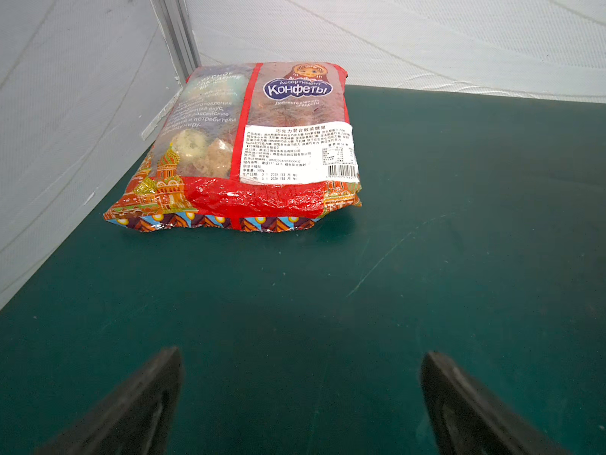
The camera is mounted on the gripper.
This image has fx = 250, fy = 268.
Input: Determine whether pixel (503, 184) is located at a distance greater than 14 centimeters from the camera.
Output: Yep.
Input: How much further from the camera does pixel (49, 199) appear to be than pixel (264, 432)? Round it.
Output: 12 centimeters.
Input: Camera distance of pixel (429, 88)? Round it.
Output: 36 centimeters.
